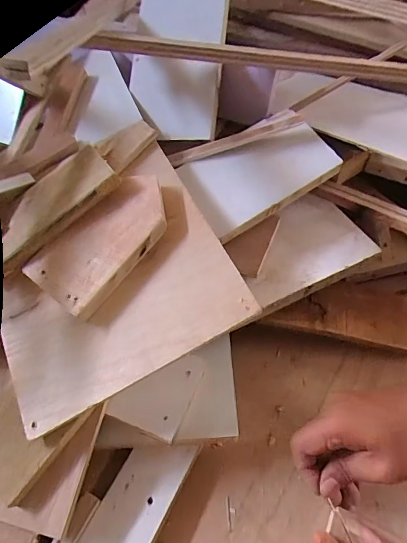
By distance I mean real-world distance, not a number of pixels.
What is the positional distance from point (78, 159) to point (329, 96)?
315 mm

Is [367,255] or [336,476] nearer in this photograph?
[336,476]

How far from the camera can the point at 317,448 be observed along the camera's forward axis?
32.6cm

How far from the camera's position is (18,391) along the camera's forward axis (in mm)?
344

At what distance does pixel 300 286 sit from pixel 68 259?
0.227 m

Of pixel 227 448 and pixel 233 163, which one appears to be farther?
pixel 233 163

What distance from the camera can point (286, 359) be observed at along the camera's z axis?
435 mm

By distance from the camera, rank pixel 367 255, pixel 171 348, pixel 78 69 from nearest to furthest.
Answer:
pixel 171 348, pixel 367 255, pixel 78 69

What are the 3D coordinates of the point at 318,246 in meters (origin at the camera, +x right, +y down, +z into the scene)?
(0.126, -0.028, 0.439)

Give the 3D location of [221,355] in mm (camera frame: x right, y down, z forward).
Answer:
(18, 84, 403)

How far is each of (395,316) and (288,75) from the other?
294mm

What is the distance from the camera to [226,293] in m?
0.343

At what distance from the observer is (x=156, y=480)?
0.362 m

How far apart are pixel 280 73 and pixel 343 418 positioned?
0.358 meters

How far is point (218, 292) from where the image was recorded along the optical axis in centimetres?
34.4

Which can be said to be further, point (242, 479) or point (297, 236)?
point (297, 236)

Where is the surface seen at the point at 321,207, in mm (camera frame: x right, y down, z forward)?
(138, -75, 470)

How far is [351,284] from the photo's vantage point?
0.473 m

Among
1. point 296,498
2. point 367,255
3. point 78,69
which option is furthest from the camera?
point 78,69

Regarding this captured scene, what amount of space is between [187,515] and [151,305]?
0.192 m

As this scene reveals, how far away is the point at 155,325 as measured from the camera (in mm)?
341

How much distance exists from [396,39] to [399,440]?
54.6 cm

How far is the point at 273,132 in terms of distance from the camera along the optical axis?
43.4 centimetres
